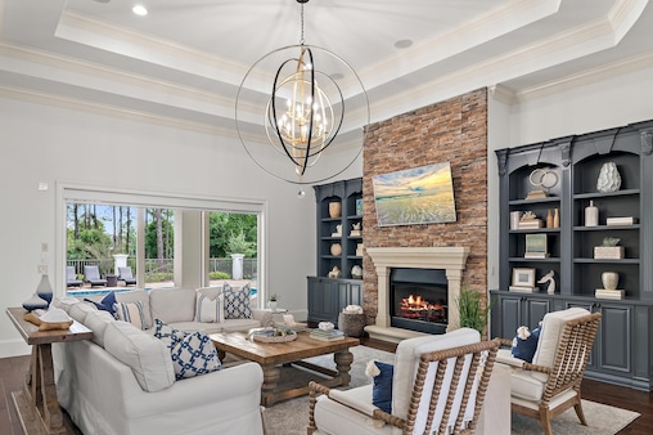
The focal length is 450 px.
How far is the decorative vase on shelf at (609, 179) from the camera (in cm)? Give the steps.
Edge pixels: (609, 161), (609, 192)
Actual size: about 34.6 cm
Size in the image = 192 - 161 = 31 px
Depth = focal length * actual size / size in the image = 450 * 34.6 / 31 = 502.3 cm
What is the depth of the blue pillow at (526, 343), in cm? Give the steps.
Edge pixels: (538, 324), (529, 362)
Actual size: about 30.5 cm
Size in the image = sqrt((538 - 529)^2 + (362 - 324)^2) = 39 px
Depth = focal length * actual size / size in the image = 450 * 30.5 / 39 = 351.9 cm
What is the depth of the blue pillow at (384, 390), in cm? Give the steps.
Edge pixels: (384, 362), (382, 411)
Actual size: about 26.6 cm
Size in the image = sqrt((384 - 382)^2 + (411 - 362)^2) = 49 px
Depth = focal length * actual size / size in the image = 450 * 26.6 / 49 = 244.3 cm
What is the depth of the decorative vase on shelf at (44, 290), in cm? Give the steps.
Edge pixels: (46, 273), (46, 303)
Actual size: about 28.5 cm
Size in the image = 303 - 273 = 30 px
Depth = focal length * actual size / size in the image = 450 * 28.5 / 30 = 427.5 cm
